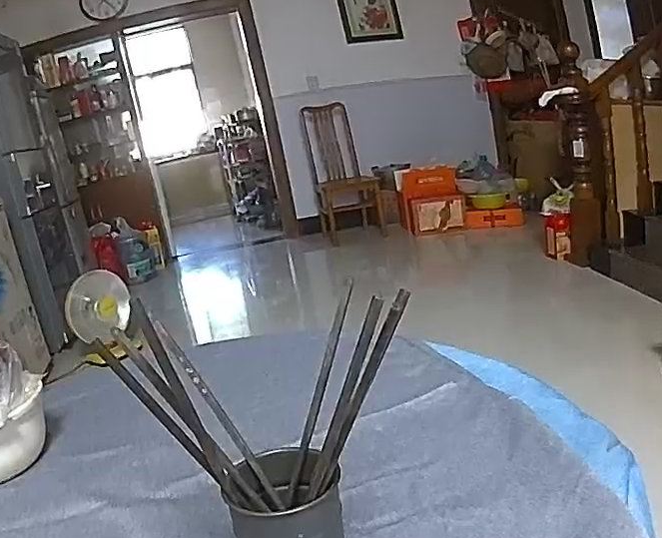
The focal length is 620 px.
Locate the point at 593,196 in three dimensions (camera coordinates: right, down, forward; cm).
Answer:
(144.3, -46.0, 317.0)

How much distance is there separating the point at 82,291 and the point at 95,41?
2.636m

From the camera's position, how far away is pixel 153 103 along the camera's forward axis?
15.733 feet

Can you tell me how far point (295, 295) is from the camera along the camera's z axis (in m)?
3.382

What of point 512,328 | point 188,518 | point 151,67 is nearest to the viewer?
point 188,518

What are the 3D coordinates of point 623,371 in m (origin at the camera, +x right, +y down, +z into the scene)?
(1.040, 0.298, 1.980)

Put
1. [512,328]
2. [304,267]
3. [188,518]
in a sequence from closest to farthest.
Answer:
[188,518]
[512,328]
[304,267]

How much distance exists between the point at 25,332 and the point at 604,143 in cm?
300.6

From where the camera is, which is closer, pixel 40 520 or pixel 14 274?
pixel 40 520

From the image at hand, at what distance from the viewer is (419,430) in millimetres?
620

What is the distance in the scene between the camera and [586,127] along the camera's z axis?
306.9 centimetres

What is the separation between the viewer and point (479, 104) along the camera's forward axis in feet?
16.376

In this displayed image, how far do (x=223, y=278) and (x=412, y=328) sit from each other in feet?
5.547

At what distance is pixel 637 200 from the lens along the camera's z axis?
3.114 metres

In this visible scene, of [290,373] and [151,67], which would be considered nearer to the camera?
[290,373]

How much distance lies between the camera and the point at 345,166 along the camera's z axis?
4.846 metres

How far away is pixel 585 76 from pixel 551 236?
94.8 cm

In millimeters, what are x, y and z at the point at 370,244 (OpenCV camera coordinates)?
(278, -177, 4286)

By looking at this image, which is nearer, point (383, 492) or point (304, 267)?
point (383, 492)

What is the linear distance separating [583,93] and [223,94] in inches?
115.29

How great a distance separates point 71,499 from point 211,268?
3.816 m

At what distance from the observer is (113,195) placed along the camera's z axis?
4.536 metres

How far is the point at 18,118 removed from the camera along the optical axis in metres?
2.985
